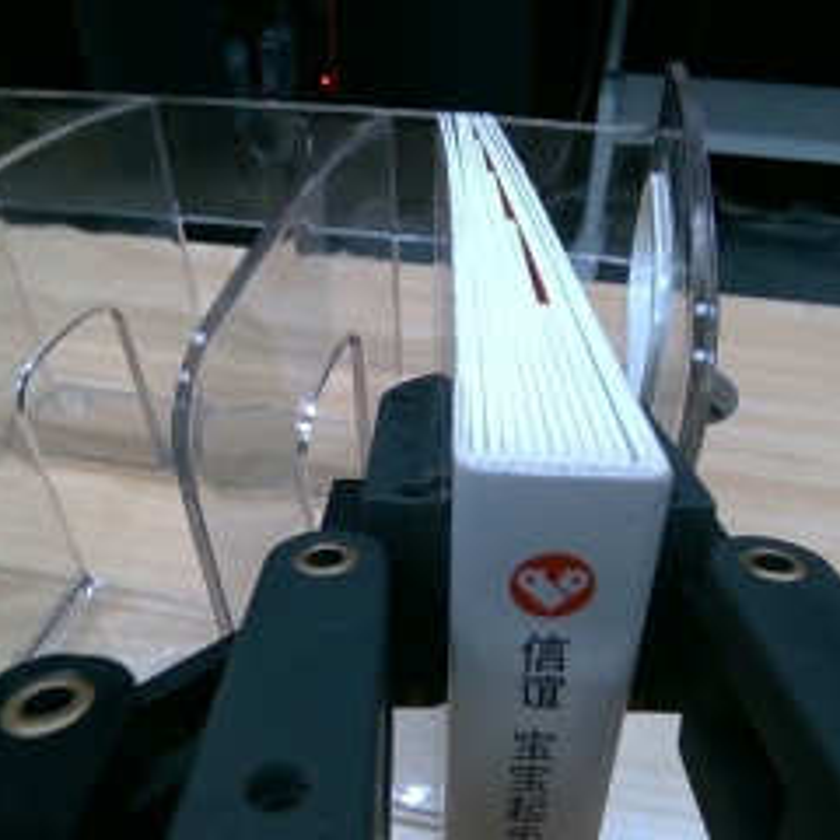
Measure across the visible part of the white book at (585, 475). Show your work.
Real size ≈ 1.9 cm
Edge pixels: (454, 476), (671, 475)
Apparent size = √((671 - 454)² + (476 - 475)²) = 217 px
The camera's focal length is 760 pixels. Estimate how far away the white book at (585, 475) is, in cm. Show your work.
Depth = focal length · real size / apparent size = 760 · 1.9 / 217 = 6.7 cm
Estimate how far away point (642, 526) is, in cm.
6.9
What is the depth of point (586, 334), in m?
0.088
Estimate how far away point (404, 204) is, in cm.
24.1
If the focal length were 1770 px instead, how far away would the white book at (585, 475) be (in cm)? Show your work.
Depth = focal length · real size / apparent size = 1770 · 1.9 / 217 = 15.5 cm
